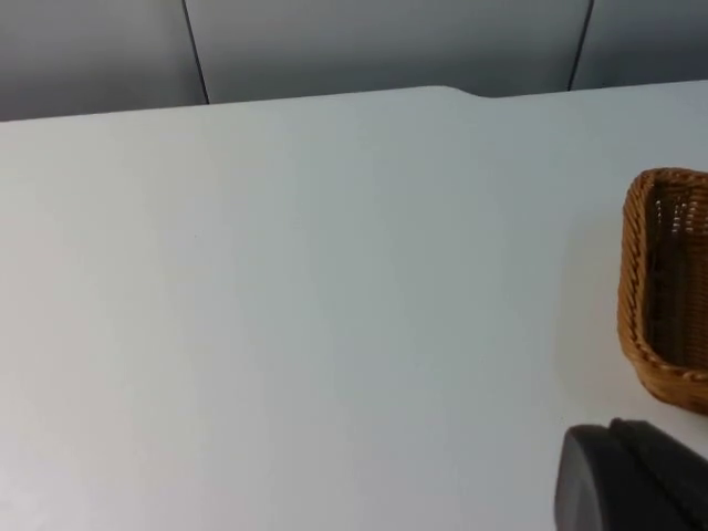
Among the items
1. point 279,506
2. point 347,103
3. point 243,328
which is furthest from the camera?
point 347,103

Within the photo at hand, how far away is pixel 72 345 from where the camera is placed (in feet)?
1.68

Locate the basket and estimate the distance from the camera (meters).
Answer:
(664, 293), 0.527 meters

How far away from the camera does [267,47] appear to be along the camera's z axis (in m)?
0.71

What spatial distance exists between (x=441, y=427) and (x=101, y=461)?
22.8 centimetres

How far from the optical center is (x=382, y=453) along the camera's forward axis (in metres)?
0.45

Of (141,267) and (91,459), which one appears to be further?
(141,267)

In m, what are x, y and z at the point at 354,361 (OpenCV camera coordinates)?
(-0.003, 0.061, 0.498)

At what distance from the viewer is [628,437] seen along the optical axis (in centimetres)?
11.1

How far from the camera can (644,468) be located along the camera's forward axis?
10.1 cm

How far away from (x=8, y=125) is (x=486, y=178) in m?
0.47

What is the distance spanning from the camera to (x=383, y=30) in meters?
0.71

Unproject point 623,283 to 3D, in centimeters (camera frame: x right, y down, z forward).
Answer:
(18.3, 0.4, 47.2)

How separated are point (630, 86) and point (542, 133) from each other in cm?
12.3

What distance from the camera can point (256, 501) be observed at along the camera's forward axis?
43.3 cm

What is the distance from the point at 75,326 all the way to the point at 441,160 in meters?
0.35

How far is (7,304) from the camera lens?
537 mm

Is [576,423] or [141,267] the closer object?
[576,423]
